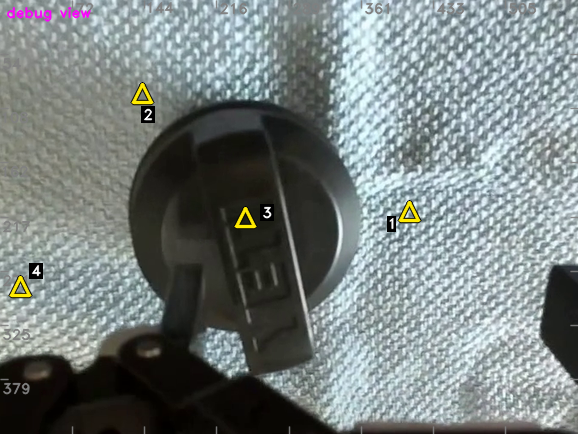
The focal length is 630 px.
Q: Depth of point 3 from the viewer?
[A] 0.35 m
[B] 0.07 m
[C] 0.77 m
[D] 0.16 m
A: D
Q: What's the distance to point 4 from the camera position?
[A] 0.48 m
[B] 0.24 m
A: B
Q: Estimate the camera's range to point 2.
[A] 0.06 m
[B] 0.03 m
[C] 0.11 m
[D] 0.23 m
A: D
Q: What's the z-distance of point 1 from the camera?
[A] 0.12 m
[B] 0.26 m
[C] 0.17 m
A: B
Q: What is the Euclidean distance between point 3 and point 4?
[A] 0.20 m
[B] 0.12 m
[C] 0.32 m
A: B
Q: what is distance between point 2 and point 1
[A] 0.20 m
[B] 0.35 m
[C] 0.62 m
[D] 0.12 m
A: D
